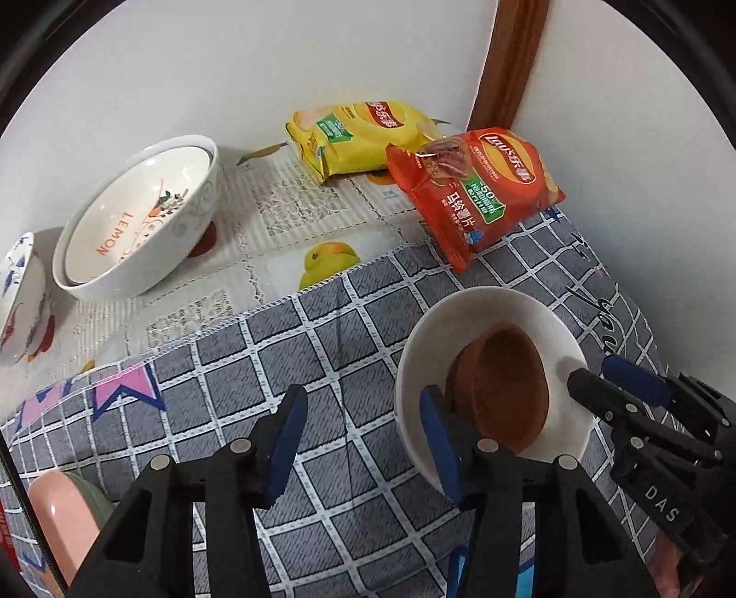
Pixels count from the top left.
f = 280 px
distance the spot at (319, 226) to the round white ceramic bowl at (559, 331) - 8.1 in.
distance the small brown dish at (504, 382) to the desk at (322, 350) - 4.5 in.
distance the spot at (326, 101) to the spot at (514, 208) - 10.7 in.
distance the spot at (236, 356) to the spot at (195, 526) - 5.0 in.
distance the spot at (441, 551) to the spot at (594, 354) - 7.6 in.
